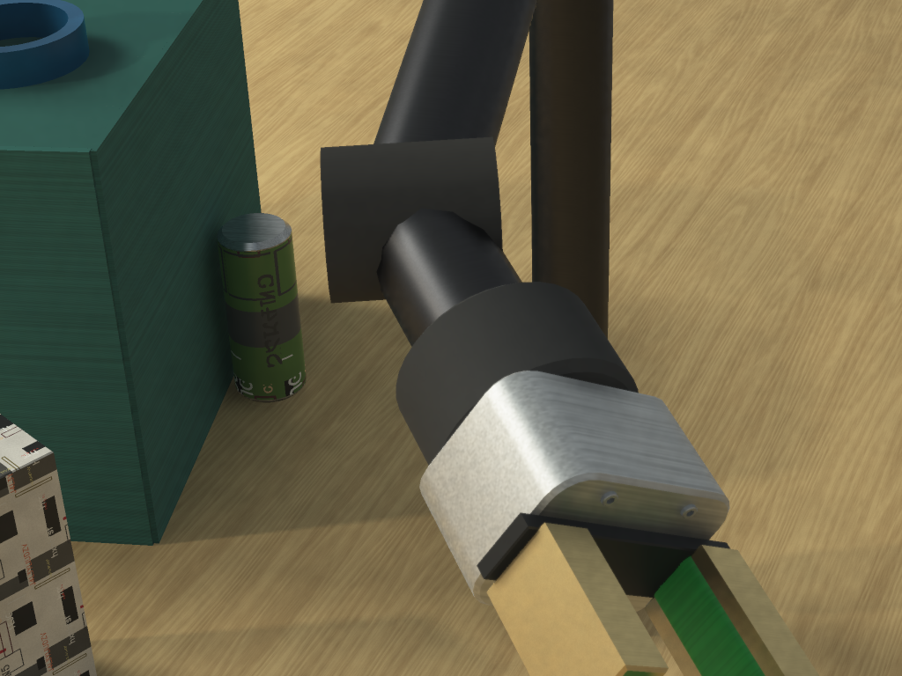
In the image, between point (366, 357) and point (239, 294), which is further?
point (366, 357)

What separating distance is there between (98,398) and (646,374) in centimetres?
42.2

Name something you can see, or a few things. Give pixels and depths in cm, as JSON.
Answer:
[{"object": "can", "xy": [262, 306], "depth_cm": 125.3}]

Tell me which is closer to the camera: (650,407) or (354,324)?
(650,407)

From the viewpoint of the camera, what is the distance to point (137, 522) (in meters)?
1.151

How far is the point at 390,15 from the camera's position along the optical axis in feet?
6.409

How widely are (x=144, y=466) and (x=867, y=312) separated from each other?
0.585m

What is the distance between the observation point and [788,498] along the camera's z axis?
1176mm

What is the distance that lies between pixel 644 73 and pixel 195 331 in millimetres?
723

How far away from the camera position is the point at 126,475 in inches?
44.57

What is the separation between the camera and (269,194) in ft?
5.215

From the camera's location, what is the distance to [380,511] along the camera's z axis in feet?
3.877

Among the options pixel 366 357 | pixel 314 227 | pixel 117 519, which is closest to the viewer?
pixel 117 519

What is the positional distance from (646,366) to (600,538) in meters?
0.826

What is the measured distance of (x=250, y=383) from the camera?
1.290 m

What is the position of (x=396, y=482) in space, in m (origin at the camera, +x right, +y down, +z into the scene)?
(-0.037, 0.099, 1.209)

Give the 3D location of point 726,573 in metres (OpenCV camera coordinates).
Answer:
(0.081, 0.070, 0.520)

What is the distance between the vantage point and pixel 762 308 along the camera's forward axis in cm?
138.6
